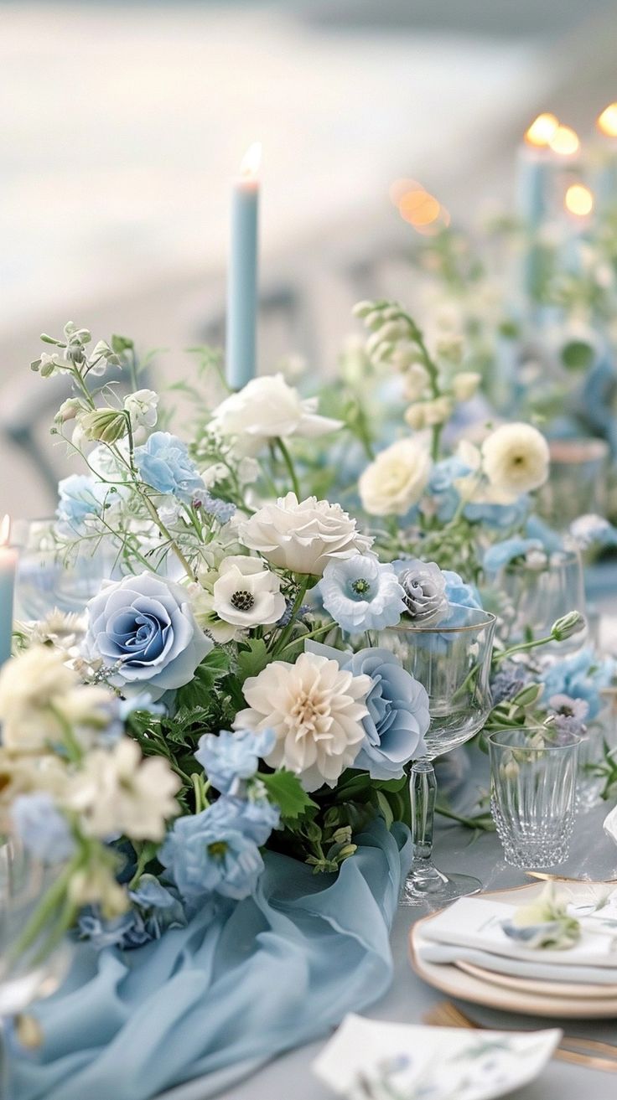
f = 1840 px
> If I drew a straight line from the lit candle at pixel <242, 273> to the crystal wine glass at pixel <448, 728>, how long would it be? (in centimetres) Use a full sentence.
The estimated distance from the crystal wine glass at pixel <448, 728> to the lit candle at pixel <242, 273> is 38.2 centimetres.
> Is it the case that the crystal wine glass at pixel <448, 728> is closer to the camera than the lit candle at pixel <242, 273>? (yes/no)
yes
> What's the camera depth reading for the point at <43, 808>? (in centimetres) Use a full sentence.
Looking through the camera, the point at <43, 808> is about 81.1 centimetres away.
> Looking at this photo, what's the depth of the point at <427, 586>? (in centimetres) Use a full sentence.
The point at <427, 586> appears at a camera distance of 103.1 centimetres.
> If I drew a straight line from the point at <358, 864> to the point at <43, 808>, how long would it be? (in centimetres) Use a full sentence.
The point at <43, 808> lies at a distance from the point at <358, 864> of about 26.8 centimetres.
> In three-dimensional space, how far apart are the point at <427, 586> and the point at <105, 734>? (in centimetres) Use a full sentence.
From the point at <427, 586> to the point at <105, 734> it is 25.8 centimetres.
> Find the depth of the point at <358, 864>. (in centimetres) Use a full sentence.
In this image, the depth of the point at <358, 864> is roughly 102.8 centimetres.
